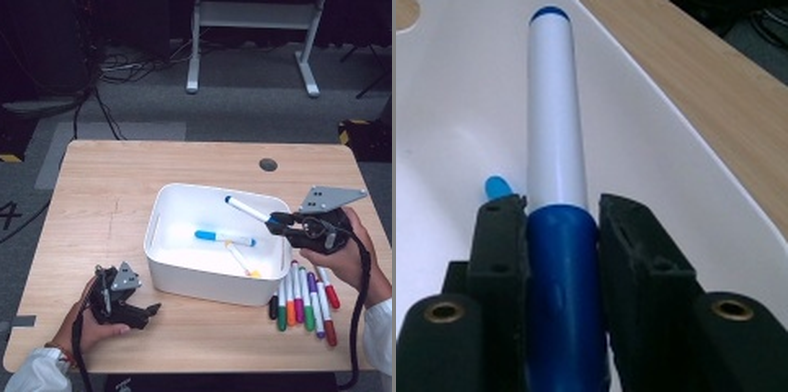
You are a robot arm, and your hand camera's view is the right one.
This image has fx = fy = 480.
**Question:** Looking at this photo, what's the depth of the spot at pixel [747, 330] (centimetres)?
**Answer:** Roughly 6.7 centimetres.

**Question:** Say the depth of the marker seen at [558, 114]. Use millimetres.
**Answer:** Approximately 134 millimetres.

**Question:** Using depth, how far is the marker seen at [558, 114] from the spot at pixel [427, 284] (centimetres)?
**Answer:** Just about 17.4 centimetres.

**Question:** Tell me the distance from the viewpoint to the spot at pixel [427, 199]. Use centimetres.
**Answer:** I'd estimate 30.0 centimetres.

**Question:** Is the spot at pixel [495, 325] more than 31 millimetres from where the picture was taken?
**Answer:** Yes

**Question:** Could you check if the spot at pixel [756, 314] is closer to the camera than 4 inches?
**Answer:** Yes

